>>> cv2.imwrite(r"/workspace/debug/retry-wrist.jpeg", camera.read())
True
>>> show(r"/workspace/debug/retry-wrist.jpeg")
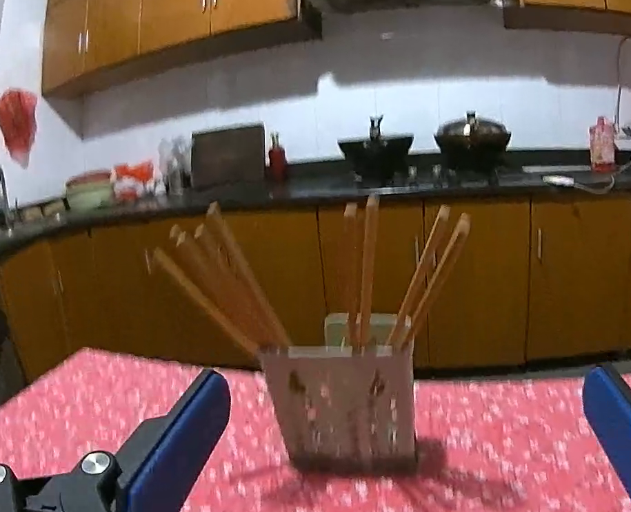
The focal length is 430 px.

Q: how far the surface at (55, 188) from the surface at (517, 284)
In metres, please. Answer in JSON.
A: {"estimate_m": 2.51}
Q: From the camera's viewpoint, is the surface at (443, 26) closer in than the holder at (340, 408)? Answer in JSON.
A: {"estimate": false}
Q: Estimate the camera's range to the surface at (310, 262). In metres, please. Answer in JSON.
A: {"estimate_m": 1.58}
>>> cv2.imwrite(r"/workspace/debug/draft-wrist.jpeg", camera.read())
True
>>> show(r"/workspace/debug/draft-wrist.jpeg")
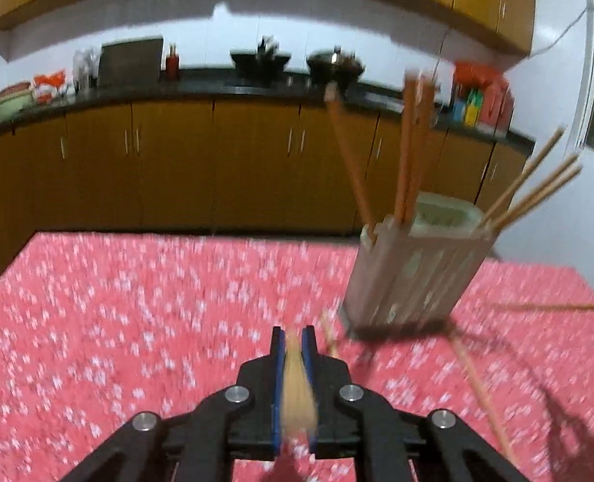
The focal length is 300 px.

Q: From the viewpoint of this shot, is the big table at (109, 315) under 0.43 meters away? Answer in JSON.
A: {"estimate": true}
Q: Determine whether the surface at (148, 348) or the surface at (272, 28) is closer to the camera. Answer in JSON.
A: {"estimate": "surface at (148, 348)"}
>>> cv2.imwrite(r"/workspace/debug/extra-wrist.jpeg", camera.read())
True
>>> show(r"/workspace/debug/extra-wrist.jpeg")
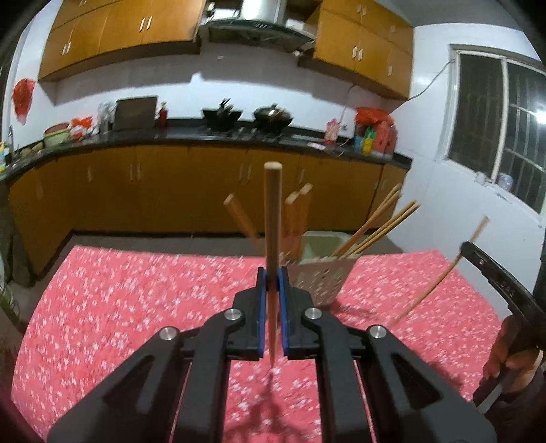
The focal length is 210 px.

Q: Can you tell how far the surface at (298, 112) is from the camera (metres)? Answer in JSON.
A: {"estimate_m": 1.76}
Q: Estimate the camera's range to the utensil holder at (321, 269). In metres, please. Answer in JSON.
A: {"estimate_m": 0.29}
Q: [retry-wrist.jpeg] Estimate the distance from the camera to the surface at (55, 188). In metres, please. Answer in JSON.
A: {"estimate_m": 2.21}
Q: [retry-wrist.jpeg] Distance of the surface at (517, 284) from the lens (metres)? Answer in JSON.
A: {"estimate_m": 1.41}
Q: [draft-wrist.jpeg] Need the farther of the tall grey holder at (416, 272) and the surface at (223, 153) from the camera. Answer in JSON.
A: {"estimate": "surface at (223, 153)"}
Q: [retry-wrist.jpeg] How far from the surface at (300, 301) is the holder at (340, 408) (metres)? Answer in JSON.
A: {"estimate_m": 1.28}
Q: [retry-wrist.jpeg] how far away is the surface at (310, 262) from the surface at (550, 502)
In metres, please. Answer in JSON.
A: {"estimate_m": 1.33}
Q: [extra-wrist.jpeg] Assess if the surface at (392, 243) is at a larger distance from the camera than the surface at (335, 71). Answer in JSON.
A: {"estimate": true}
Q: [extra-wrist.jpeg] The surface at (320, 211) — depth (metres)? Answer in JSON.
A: {"estimate_m": 1.68}
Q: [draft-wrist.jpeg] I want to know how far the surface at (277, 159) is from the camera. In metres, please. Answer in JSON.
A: {"estimate_m": 1.35}
